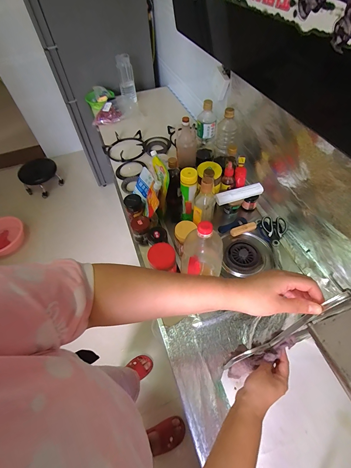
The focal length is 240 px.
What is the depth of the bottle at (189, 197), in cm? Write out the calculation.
Endpoints: (188, 167), (188, 220)
True span ≈ 17.7 cm
Span in the image = 220 − 167 = 53 px
Distance from the camera = focal length × true span ÷ span in the image = 240 × 17.7 ÷ 53 = 80.2 cm
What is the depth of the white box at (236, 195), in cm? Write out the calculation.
Endpoints: (215, 201), (263, 188)
True span ≈ 17.7 cm
Span in the image = √((263 − 215)² + (201 − 188)²) = 50 px
Distance from the camera = focal length × true span ÷ span in the image = 240 × 17.7 ÷ 50 = 85.0 cm
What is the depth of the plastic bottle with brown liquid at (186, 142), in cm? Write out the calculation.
Endpoints: (183, 116), (188, 167)
True span ≈ 21.4 cm
Span in the image = √((188 − 183)² + (167 − 116)²) = 51 px
Distance from the camera = focal length × true span ÷ span in the image = 240 × 21.4 ÷ 51 = 100.7 cm
